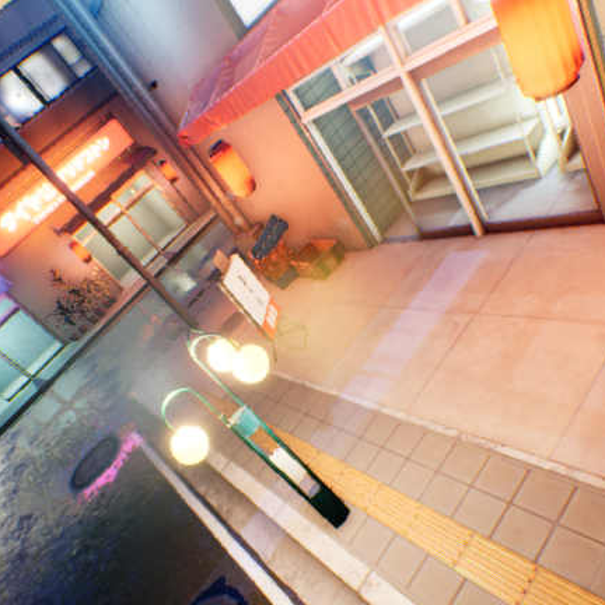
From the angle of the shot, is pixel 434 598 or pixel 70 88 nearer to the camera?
pixel 434 598

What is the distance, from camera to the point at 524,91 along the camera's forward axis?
404 cm

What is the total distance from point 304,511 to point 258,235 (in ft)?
21.4

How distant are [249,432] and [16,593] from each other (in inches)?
265

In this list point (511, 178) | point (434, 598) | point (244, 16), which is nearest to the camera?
point (434, 598)

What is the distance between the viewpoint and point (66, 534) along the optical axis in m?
7.29

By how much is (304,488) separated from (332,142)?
5453 millimetres

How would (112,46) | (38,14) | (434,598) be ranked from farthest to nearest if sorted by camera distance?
(38,14)
(112,46)
(434,598)

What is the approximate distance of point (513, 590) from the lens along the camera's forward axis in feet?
10.0

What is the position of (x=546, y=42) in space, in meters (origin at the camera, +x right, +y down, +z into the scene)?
(1.78, -1.89, 3.70)

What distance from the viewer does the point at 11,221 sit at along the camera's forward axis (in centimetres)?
1632

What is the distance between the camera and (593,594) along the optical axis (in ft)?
9.28

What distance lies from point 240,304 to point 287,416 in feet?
5.72

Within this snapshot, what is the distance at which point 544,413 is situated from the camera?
3993mm

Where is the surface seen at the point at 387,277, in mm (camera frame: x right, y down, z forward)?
(1292, -342, 7217)

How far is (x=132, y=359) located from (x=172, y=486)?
6500 millimetres

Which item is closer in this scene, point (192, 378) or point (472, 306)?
point (472, 306)

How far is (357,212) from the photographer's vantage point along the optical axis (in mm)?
7967

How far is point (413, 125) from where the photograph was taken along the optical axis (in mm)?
7584

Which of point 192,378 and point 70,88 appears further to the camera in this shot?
point 70,88

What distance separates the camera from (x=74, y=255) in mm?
17756

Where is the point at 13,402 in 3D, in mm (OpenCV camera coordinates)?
(-11252, 3904, 16213)

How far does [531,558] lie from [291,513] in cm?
232
